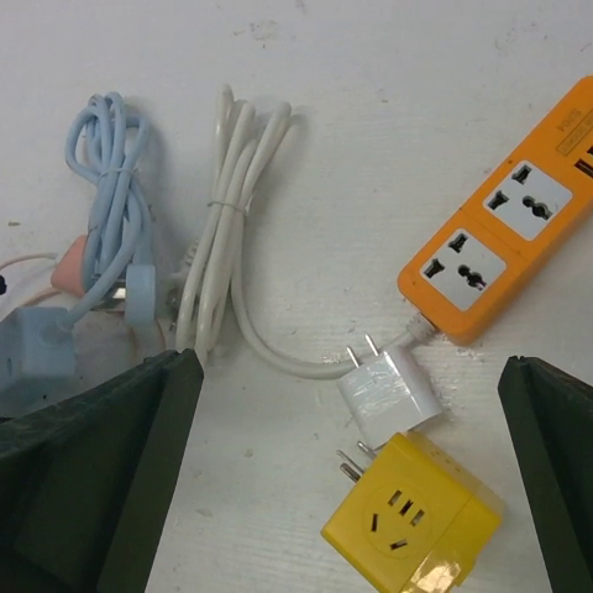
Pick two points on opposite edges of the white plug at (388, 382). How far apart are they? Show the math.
Physical size ≈ 4.2 cm
Endpoints: (347, 405), (418, 366)
Apparent size = √((418 - 347)² + (405 - 366)²) = 81 px
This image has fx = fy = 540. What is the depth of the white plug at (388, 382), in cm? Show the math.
Distance from the camera = focal length × physical size / apparent size = 540 × 4.2 / 81 = 28.0 cm
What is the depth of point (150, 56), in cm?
42.0
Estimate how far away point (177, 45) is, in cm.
41.5
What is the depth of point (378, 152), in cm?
34.4
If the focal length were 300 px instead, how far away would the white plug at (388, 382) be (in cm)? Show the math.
Distance from the camera = focal length × physical size / apparent size = 300 × 4.2 / 81 = 15.6 cm
